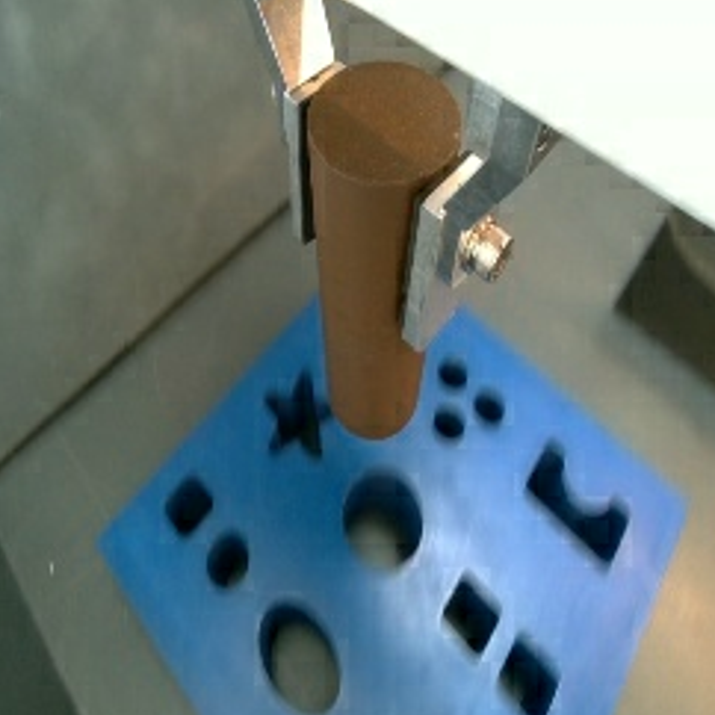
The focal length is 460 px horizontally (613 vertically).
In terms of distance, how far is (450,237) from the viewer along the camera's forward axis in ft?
0.37

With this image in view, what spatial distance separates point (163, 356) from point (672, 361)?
0.38 metres

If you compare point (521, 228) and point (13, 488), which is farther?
point (521, 228)

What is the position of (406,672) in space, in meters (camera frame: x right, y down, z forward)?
(0.023, 0.111, 0.218)

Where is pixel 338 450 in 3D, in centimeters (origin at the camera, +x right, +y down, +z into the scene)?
(-1.1, 4.0, 26.3)

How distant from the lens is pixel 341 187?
0.12 metres

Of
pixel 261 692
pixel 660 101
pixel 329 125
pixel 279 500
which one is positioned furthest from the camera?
pixel 279 500

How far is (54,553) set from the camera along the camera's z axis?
281mm

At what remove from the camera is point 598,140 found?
0.07 metres

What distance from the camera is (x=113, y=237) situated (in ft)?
1.08

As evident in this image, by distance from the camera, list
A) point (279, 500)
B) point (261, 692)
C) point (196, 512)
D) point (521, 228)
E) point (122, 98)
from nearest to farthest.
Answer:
1. point (261, 692)
2. point (279, 500)
3. point (196, 512)
4. point (122, 98)
5. point (521, 228)

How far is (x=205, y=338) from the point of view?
0.35 m

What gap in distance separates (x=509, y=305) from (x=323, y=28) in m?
0.28

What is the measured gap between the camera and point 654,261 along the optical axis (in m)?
0.34

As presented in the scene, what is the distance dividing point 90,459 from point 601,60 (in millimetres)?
335

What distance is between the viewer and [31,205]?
0.979 feet

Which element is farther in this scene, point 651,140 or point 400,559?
point 400,559

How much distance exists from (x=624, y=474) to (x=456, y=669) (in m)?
0.13

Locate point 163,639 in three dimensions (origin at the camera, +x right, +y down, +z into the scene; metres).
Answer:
(-0.094, 0.102, 0.219)

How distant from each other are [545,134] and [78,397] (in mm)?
339

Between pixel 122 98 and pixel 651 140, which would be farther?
pixel 122 98

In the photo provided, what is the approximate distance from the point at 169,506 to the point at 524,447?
0.20m

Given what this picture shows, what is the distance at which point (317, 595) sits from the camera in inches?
9.06
